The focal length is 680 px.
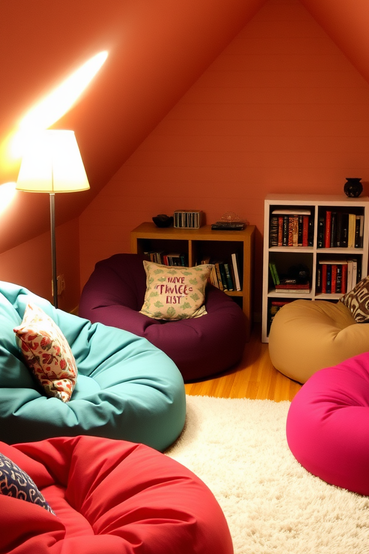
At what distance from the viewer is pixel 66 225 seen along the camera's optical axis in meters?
5.16

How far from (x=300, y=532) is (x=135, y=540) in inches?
33.9

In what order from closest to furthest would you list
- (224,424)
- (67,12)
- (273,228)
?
1. (67,12)
2. (224,424)
3. (273,228)

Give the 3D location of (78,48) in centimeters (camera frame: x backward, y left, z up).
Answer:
(-272, 42, 91)

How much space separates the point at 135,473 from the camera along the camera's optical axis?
2445 millimetres

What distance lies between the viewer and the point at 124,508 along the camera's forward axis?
2.26 metres

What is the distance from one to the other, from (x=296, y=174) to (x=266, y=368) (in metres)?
1.55

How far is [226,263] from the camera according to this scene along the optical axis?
493 cm

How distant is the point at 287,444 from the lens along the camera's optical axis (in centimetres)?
327

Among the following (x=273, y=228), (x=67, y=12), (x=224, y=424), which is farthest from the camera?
(x=273, y=228)

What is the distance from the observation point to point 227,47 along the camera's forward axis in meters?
4.98

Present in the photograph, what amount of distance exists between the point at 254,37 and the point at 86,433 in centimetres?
326

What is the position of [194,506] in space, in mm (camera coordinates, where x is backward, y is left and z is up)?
(-2222, -32, -729)

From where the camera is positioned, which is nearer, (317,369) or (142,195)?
(317,369)

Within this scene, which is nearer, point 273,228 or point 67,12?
point 67,12

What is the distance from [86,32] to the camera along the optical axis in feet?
8.63

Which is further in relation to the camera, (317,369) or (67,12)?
(317,369)

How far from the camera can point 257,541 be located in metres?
2.57

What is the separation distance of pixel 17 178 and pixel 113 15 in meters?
1.12

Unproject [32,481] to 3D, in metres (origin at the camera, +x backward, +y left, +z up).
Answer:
(-2.22, 0.48, -0.64)

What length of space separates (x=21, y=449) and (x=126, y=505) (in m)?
0.57

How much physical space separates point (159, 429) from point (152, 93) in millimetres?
2230

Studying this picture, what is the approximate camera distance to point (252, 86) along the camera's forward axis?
5.00 metres
